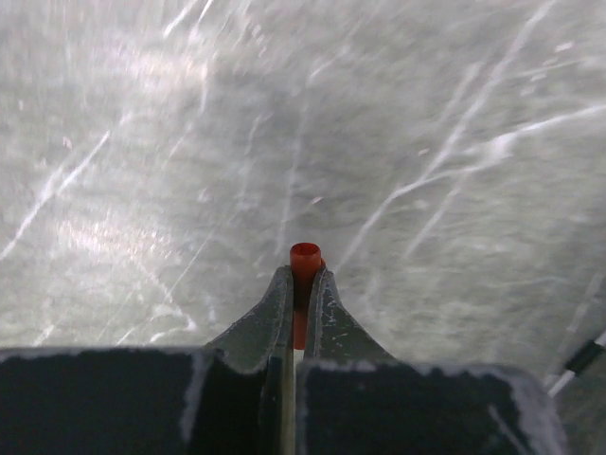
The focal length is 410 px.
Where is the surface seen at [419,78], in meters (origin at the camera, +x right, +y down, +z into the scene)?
(0.059, -0.075, 0.203)

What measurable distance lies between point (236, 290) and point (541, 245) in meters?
0.186

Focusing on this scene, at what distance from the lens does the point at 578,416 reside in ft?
0.958

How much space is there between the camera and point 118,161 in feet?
0.627

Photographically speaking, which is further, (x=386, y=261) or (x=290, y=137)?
(x=386, y=261)

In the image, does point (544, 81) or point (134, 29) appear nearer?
point (134, 29)

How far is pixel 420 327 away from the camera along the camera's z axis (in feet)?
0.804

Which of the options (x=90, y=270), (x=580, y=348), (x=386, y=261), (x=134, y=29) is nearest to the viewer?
(x=134, y=29)

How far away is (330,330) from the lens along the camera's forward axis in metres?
0.090

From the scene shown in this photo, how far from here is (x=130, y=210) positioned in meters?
0.198

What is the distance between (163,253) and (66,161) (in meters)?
0.059

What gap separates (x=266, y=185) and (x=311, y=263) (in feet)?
0.259

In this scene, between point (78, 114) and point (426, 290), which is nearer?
point (78, 114)

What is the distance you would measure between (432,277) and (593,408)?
0.187m

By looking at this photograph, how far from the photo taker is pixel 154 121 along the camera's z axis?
189mm

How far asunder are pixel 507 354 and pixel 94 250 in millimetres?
256

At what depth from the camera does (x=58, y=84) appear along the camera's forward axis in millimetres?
179

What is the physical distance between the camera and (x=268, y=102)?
0.638 ft

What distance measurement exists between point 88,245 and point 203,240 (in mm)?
53

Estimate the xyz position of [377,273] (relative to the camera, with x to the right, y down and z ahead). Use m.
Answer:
(0.042, 0.026, 0.229)

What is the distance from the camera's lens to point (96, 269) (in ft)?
0.665

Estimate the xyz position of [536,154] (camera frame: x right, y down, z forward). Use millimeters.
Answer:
(134, -42, 226)

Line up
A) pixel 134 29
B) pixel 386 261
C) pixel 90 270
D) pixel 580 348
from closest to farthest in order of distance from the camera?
pixel 134 29, pixel 90 270, pixel 386 261, pixel 580 348
